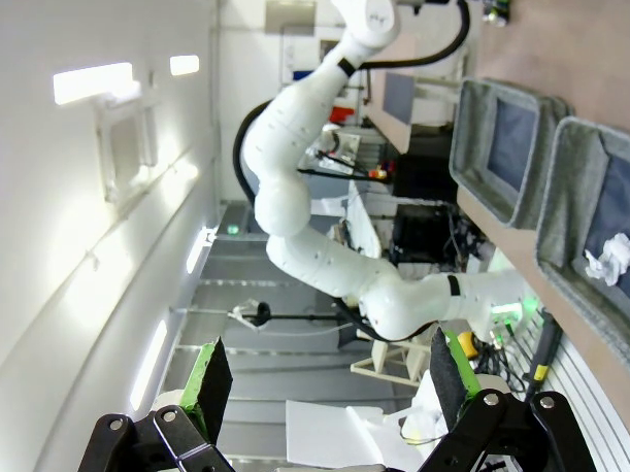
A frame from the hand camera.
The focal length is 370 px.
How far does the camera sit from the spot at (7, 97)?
132 centimetres
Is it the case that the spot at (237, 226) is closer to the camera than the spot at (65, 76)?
Nope
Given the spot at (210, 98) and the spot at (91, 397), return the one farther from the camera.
The spot at (210, 98)
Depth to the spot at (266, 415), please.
307 centimetres
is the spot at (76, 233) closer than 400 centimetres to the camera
Yep
